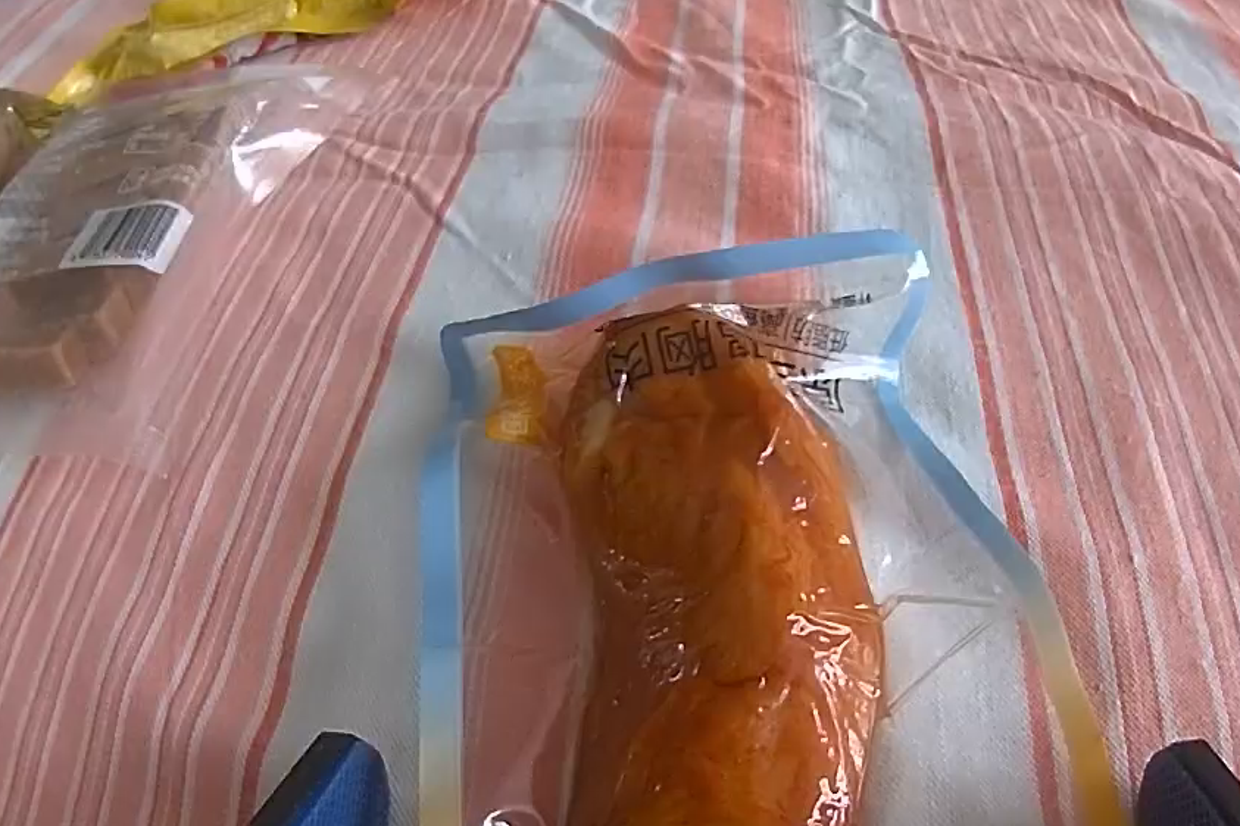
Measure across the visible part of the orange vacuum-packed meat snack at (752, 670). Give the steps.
True size ≈ 3.6 cm
Edge pixels: (593, 672), (883, 670)
Size in pixels = sqrt((883 - 593)^2 + (672 - 670)^2) = 290 px
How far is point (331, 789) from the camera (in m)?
0.093
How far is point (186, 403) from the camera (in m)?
0.153
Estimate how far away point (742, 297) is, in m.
0.164
